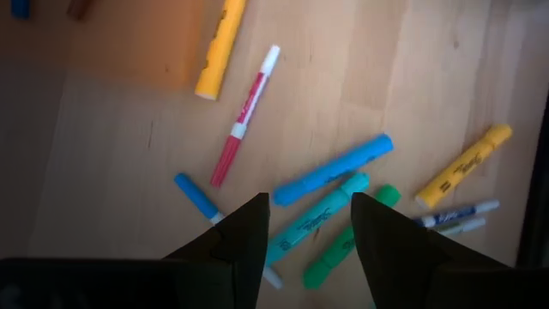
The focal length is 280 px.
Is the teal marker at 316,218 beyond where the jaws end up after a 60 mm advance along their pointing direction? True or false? true
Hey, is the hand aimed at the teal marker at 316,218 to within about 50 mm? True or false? false
